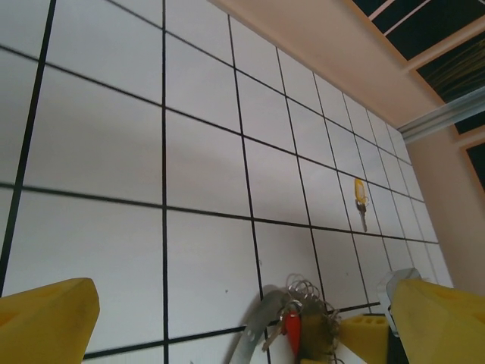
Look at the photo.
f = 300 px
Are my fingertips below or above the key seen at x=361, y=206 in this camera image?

below

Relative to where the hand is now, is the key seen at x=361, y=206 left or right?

right

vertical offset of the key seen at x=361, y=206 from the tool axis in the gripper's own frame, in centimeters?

down 17.5

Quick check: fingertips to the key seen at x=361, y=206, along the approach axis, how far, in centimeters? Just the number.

34.8

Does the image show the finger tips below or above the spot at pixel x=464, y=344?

above

